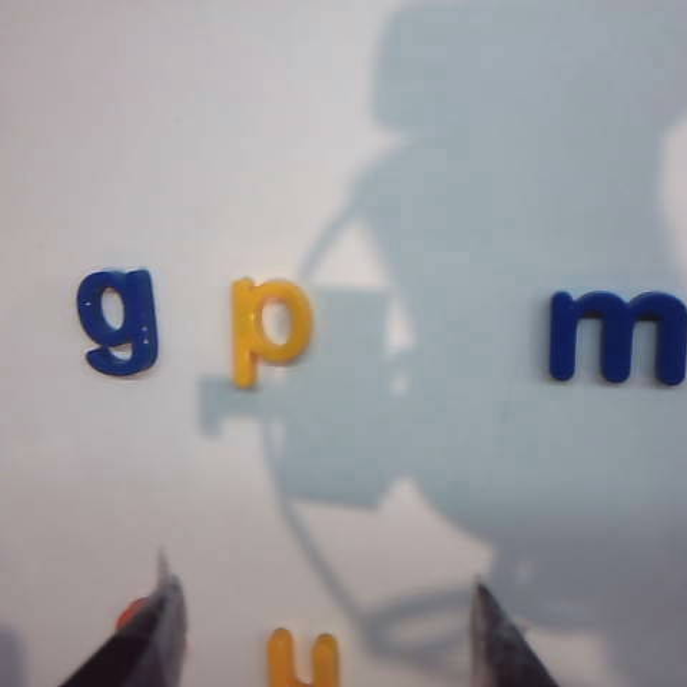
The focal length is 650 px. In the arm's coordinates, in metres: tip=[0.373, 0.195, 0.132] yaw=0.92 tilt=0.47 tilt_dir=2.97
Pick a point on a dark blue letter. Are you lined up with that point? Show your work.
Dark blue letter: at (138, 332)
Going straight down, the gripper lands at: (434, 428)
Gap right in the image ≈ -0.090 m
Gap up in the image ≈ 0.026 m
Image right, in the arm's axes = (cos(yaw), sin(yaw)) = (cos(0.92), sin(0.92)) = (0.606, 0.796)
Image up, in the arm's axes = (-sin(yaw), cos(yaw)) = (-0.796, 0.606)
Move = gap right · image right + gap up · image up = -0.090 · (0.606, 0.796) + 0.026 · (-0.796, 0.606) = (-0.075, -0.056) m
Goal = tip + move = (0.373, 0.195) + (-0.075, -0.056) = (0.298, 0.139) m
Length of the move = √((-0.075)² + (-0.056)²) = 0.094 m
Lined up (within 0.02 m)? 0.094 ≥ 0.02, so no
